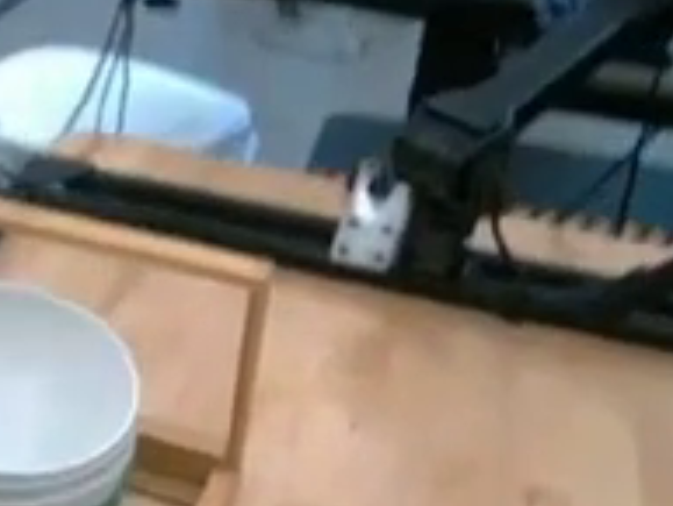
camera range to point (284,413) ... 83 cm
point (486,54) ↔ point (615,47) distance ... 27 cm
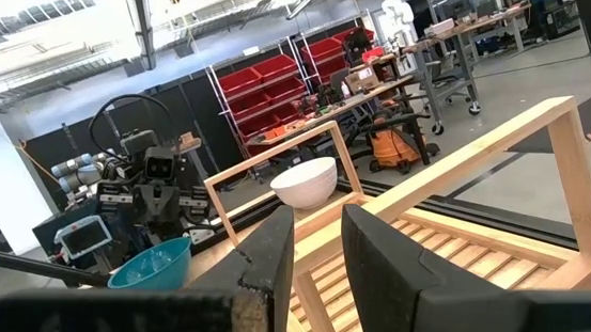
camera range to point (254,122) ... 448 cm
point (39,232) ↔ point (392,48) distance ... 344 cm
